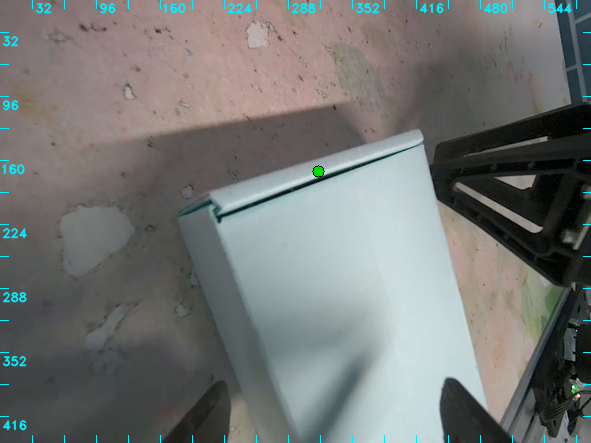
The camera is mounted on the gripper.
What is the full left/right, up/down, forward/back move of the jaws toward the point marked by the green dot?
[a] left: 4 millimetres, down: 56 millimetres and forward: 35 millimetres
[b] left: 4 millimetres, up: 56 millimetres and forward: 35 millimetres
[b] left: 4 millimetres, up: 56 millimetres and forward: 35 millimetres
